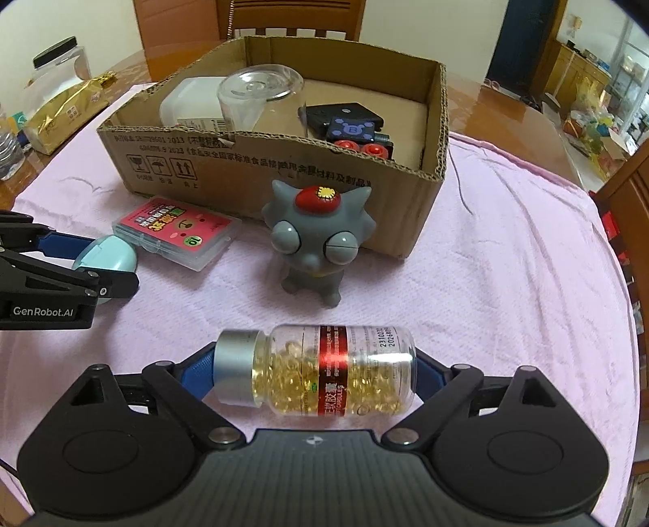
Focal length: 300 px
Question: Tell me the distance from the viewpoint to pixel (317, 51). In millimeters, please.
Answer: 290 mm

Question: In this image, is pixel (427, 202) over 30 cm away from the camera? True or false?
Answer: False

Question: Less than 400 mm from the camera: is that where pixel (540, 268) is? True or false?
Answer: True

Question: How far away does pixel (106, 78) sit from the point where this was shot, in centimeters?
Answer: 39.8 cm

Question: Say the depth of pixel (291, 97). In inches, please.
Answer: 5.5 in

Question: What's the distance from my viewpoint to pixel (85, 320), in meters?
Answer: 0.121 m

